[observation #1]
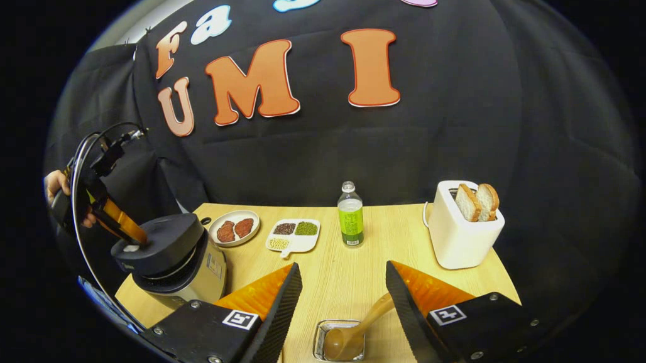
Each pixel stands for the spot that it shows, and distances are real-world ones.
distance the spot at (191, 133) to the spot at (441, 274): 1021 mm
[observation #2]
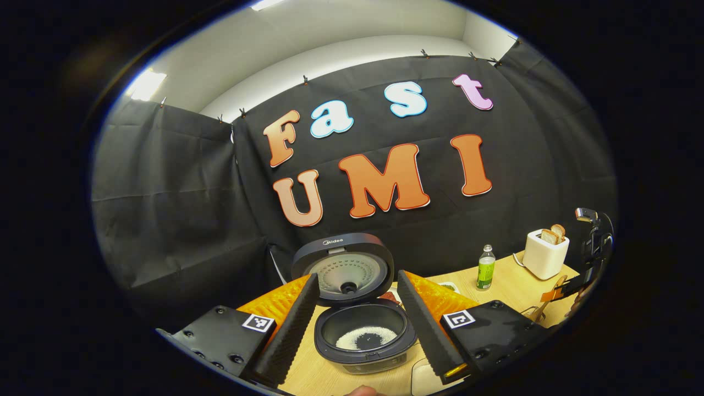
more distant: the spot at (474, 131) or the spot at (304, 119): the spot at (304, 119)
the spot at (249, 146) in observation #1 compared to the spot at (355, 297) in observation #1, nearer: the spot at (355, 297) in observation #1
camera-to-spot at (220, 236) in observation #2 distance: 687 mm
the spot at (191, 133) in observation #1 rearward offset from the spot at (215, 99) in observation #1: 93 mm
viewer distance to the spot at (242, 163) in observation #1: 739 mm
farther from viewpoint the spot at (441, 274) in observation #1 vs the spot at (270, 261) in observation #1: the spot at (270, 261) in observation #1
